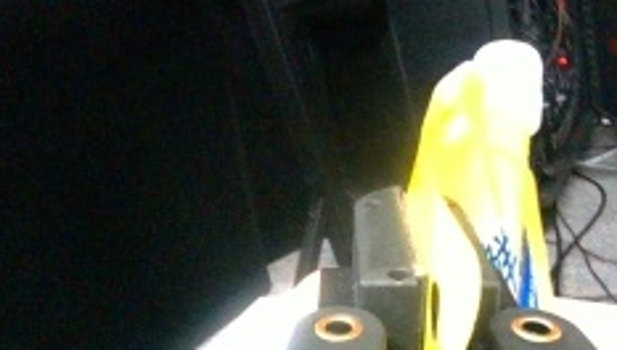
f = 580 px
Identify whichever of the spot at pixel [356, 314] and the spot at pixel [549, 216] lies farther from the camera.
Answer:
The spot at pixel [549, 216]
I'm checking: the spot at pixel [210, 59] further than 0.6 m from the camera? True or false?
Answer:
True
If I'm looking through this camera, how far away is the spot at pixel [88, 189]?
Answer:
1.08 m
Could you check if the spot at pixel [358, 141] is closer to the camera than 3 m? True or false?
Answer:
True
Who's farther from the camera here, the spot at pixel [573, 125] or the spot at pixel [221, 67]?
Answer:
The spot at pixel [573, 125]
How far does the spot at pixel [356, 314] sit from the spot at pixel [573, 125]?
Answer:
1.97 m
